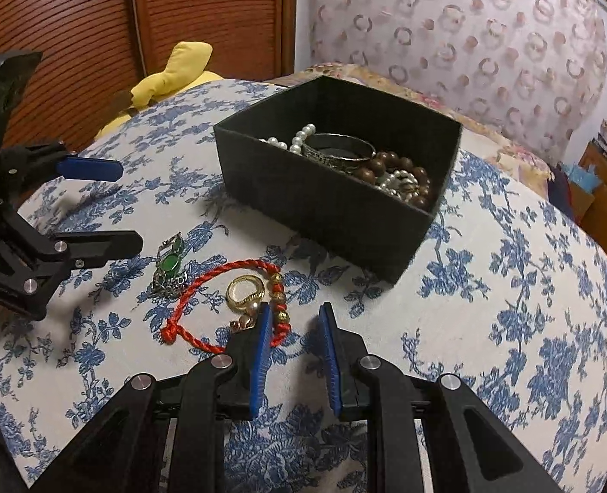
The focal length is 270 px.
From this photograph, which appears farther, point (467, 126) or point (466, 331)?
point (467, 126)

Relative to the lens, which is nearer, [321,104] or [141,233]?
[141,233]

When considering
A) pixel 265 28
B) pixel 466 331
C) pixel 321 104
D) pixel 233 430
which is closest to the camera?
pixel 233 430

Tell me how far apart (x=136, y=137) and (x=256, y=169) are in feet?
0.700

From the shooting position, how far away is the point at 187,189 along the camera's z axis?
185 millimetres

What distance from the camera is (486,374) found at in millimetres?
107

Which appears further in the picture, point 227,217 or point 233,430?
point 227,217

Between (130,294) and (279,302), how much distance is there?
90mm

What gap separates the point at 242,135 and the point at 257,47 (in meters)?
1.177

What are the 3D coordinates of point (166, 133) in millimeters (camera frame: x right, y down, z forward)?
(-149, -124, 243)

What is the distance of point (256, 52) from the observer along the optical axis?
3.105ft

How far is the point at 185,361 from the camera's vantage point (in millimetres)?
112

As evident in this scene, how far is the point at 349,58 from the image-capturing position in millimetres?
1695

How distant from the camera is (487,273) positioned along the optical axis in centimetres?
14.7

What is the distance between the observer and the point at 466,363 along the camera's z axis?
0.112 meters

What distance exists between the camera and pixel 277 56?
1.076 meters

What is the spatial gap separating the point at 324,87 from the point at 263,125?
0.077 meters

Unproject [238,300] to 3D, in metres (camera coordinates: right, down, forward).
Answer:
(-0.034, 0.028, 0.133)

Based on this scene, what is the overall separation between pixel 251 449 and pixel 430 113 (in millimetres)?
238

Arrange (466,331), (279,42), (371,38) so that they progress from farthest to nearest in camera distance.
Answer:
1. (371,38)
2. (279,42)
3. (466,331)

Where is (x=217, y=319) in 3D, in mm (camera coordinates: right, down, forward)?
(-43, 37, 126)

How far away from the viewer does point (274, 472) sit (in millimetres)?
82

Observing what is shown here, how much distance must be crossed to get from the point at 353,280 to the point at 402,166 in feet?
0.338
